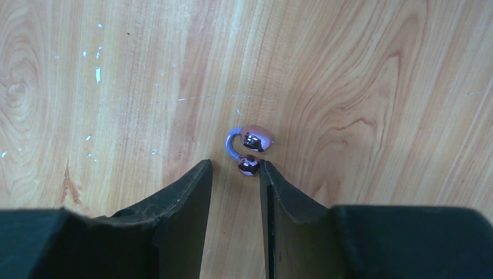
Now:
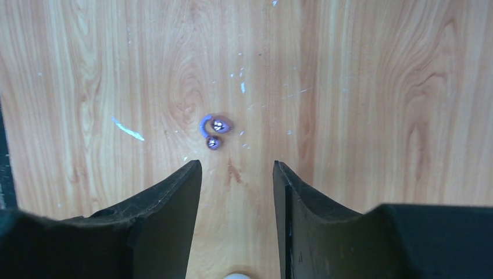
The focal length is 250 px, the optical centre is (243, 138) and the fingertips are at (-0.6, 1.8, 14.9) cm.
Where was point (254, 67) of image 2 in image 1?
[118, 49]
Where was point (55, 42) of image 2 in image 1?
out of view
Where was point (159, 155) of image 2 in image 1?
out of view
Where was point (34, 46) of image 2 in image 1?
out of view
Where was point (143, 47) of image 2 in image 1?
out of view
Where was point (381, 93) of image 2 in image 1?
[287, 127]
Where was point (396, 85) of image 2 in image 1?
[310, 122]
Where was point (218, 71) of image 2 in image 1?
[66, 43]
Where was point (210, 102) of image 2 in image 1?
[49, 84]
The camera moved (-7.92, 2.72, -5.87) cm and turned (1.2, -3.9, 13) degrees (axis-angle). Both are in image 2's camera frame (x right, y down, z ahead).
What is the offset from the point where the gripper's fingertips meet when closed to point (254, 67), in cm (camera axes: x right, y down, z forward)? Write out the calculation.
Match in image 1: (118, 49)
Lens distortion: small
With the camera's turn undone = (118, 49) rotated by (-1.2, 3.9, -13) degrees = (124, 85)
Shift in x = 124 − 254 = -130 px
Pixels from centre = 124 − 243 = -119 px
Depth = (focal length × move right − pixels from centre × move ahead) ÷ shift = (250 × (-7.92) − (-119) × (-5.87)) ÷ (-130) = (-1980 − 698.53) ÷ (-130) = -2678.53 ÷ (-130) = 20.6 cm
Right of the camera = (x − centre x) × depth ÷ focal length = (254 − 243) × 20.6 ÷ 250 = 0.9 cm
Down from the camera = (y − centre y) × depth ÷ focal length = (67 − 138) × 20.6 ÷ 250 = -5.9 cm
Offset = (right, down, depth) − fingertips = (0.9, -5.9, 20.6) − (-0.6, 1.8, 14.9) = (1.5, -7.7, 5.7) cm
Between the fingers? no
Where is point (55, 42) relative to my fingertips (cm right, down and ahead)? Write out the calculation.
Match in image 1: out of view, so can't triangulate
Depth ≈ 20.6 cm
Right of the camera ≈ -15.7 cm
Down from the camera ≈ -8.0 cm
Offset = (right, down, depth) − fingertips = (-15.7, -8.0, 20.6) − (-0.6, 1.8, 14.9) = (-15.1, -9.8, 5.7) cm
Between the fingers? no
